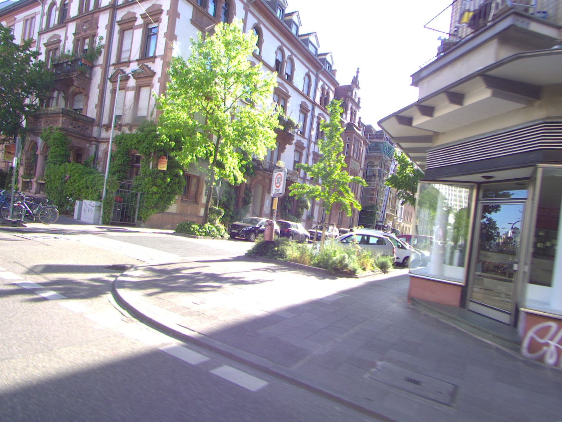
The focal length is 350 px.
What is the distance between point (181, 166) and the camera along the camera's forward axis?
19835 mm

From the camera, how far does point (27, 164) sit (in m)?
22.5

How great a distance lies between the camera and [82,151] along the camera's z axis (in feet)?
72.0

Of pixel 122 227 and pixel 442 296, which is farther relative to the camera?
pixel 122 227

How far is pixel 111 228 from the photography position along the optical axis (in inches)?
644

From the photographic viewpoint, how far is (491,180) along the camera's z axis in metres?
6.31

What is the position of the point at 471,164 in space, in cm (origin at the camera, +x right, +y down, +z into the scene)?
(344, -80, 622)

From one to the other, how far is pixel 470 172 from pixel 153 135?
52.5ft

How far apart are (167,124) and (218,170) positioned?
15.6ft

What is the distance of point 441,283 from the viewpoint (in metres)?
7.10

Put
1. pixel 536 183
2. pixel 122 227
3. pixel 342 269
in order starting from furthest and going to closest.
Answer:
pixel 122 227 > pixel 342 269 > pixel 536 183

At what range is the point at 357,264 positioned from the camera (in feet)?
37.2

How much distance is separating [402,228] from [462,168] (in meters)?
67.7

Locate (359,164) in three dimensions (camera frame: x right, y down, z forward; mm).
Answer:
(9556, -5418, 42004)

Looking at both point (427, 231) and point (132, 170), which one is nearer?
point (427, 231)

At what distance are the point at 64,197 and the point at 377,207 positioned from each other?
43.6 metres

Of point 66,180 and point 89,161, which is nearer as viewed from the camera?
point 66,180

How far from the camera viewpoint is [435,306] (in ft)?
22.6

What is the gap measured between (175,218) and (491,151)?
17.5 metres

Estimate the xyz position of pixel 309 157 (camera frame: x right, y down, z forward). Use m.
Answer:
(2.83, -5.01, 33.60)

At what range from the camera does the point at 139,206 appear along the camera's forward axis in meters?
18.5

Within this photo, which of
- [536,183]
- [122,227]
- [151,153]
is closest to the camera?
[536,183]

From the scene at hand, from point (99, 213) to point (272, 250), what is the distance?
9.76 metres
